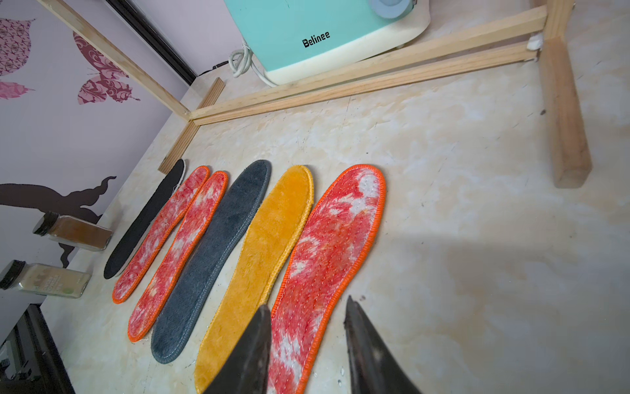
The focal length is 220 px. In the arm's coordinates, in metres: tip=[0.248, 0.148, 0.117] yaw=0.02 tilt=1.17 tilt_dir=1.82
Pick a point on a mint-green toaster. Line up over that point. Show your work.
Mint-green toaster: at (305, 37)
Spot straight below the gripper: (373, 339)
Offset right in the image: about -0.018 m
Offset up in the image: about 0.346 m
Image right, in the arm's axes = (cos(yaw), sin(yaw)) = (cos(0.02), sin(0.02)) = (1.000, 0.020)
Image up, in the arm's axes = (-sin(yaw), cos(yaw)) = (-0.020, 1.000)
Move = offset right * image right + offset up * image up = -0.018 * (1.000, 0.020) + 0.346 * (-0.020, 1.000) = (-0.025, 0.346) m
Target = tip + move = (0.248, 0.148) + (-0.025, 0.346) = (0.223, 0.494) m
Length of the move = sqrt((-0.025)^2 + 0.346^2) = 0.347 m
Already lined up (within 0.02 m)? 0.347 >= 0.02, so no
